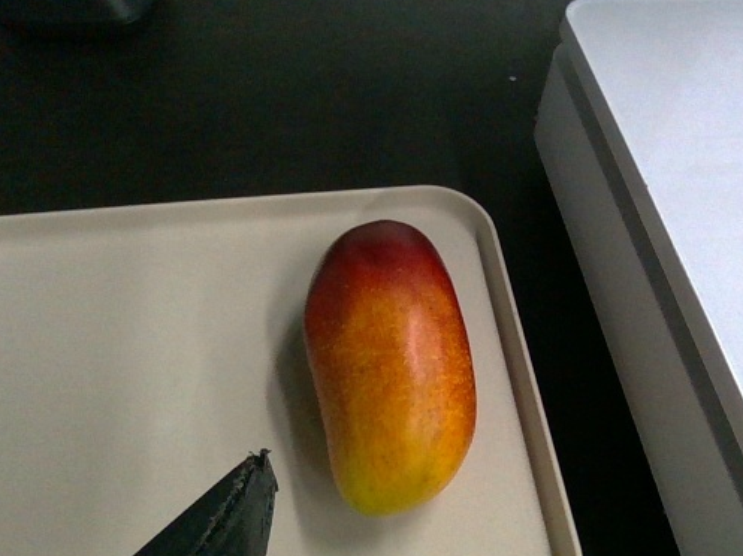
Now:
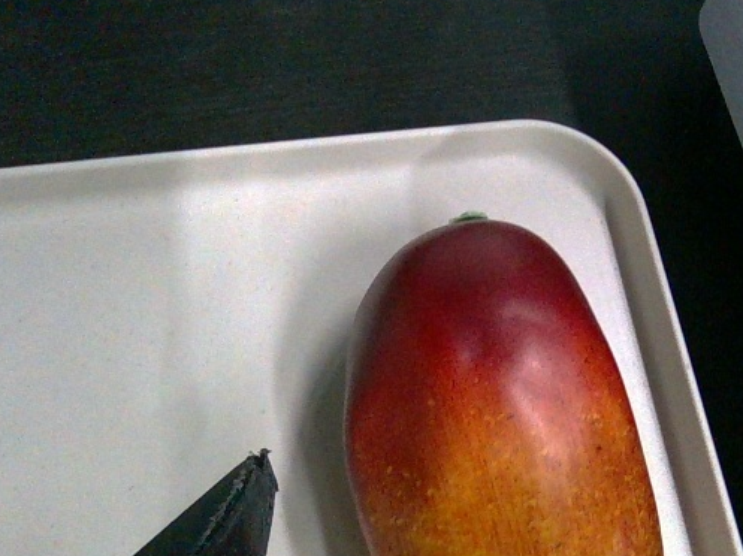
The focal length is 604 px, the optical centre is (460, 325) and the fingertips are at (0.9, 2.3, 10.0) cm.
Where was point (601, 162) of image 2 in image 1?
[473, 209]
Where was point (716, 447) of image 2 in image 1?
[532, 361]
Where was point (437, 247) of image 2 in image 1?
[359, 229]
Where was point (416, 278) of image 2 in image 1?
[345, 242]
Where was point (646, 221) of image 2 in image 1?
[496, 241]
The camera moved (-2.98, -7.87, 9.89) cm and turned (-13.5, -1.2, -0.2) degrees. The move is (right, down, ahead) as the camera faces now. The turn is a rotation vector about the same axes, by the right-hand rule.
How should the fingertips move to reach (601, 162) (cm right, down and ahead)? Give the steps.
Same point in image 1: (473, 209)
Lens distortion: small
With the camera's turn undone = (473, 209) rotated by (13.5, 1.2, 0.2) degrees = (488, 51)
Disparity in x = 488 - 601 = -113 px
Pixels from centre = 488 - 460 = 28 px
Depth = (focal length * move right - pixels from centre * move ahead) / disparity = (604 * (-2.98) - 28 * 9.89) / (-113) = (-1799.92 - 276.92) / (-113) = -2076.84 / (-113) = 18.4 cm
Right of the camera = (x - centre x) * depth / focal length = (601 - 460) * 18.4 / 604 = 4.3 cm
Down from the camera = (y - centre y) * depth / focal length = (162 - 325) * 18.4 / 604 = -5.0 cm
Offset = (right, down, depth) - fingertips = (4.3, -5.0, 18.4) - (0.9, 2.3, 10.0) = (3.4, -7.3, 8.4) cm
Would closing now pinch that exact spot? no
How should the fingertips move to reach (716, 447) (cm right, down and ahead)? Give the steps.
Same point in image 1: (532, 361)
Lens distortion: small
With the camera's turn undone = (532, 361) rotated by (13.5, 1.2, 0.2) degrees = (546, 218)
Disparity in y = 218 - 447 = -229 px
Pixels from centre = 218 - 325 = -107 px
Depth = (focal length * move down - pixels from centre * move ahead) / disparity = (604 * (-7.87) - (-107) * 9.89) / (-229) = (-4753.48 - (-1058.23)) / (-229) = -3695.25 / (-229) = 16.1 cm
Right of the camera = (x - centre x) * depth / focal length = (716 - 460) * 16.1 / 604 = 6.8 cm
Down from the camera = (y - centre y) * depth / focal length = (447 - 325) * 16.1 / 604 = 3.3 cm
Offset = (right, down, depth) - fingertips = (6.8, 3.3, 16.1) - (0.9, 2.3, 10.0) = (5.9, 1.0, 6.1) cm
Would closing now pinch that exact spot? no
